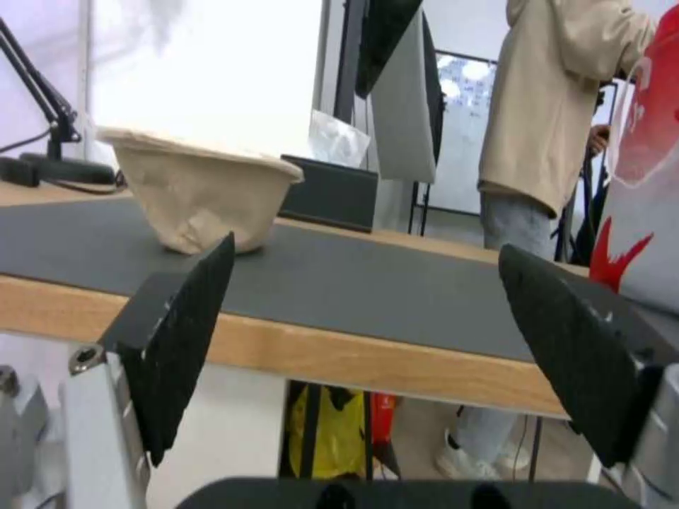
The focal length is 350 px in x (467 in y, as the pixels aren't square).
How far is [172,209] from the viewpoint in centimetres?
27.0

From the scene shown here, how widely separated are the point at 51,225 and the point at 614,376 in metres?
0.404

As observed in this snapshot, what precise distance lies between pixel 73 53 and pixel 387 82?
1.513m

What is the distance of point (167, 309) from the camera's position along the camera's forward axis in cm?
8.5

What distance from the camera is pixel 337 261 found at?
1.273 feet

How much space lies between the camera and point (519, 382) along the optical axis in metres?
0.218

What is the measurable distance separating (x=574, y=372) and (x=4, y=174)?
681mm

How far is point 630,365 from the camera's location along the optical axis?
2.78 inches

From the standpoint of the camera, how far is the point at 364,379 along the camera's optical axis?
0.214m

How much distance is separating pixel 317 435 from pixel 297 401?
11.4 cm

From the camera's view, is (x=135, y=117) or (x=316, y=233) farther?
(x=135, y=117)

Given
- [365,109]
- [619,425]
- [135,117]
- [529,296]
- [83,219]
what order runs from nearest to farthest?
[619,425]
[529,296]
[83,219]
[135,117]
[365,109]

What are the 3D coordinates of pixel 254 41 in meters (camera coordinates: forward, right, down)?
(0.819, -0.203, -0.386)

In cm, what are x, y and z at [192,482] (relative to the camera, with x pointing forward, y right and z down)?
(94.8, -40.9, 47.3)

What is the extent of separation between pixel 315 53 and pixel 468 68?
228.0 cm

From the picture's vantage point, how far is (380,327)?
9.03 inches

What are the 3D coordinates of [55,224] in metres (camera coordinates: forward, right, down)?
(0.314, -0.263, -0.022)

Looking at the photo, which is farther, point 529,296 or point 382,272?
point 382,272

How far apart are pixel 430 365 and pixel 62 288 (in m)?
0.224

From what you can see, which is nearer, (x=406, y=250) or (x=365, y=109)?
(x=406, y=250)

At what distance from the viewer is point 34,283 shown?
0.200 metres

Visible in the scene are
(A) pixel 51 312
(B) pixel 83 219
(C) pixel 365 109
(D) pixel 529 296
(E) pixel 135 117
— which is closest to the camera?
(D) pixel 529 296

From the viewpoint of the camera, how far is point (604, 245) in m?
0.521
